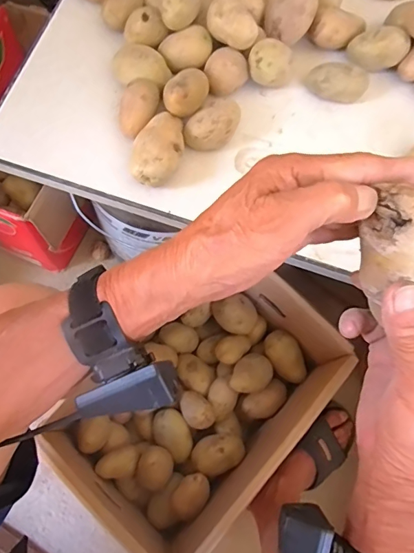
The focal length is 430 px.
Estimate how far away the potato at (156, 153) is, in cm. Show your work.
Edge pixels: (158, 113), (157, 186)
True size ≈ 8.8 cm
Size in pixels = √((158 - 157)² + (186 - 113)²) = 73 px
Distance = focal length × true size / size in pixels = 430 × 8.8 / 73 = 51.8 cm
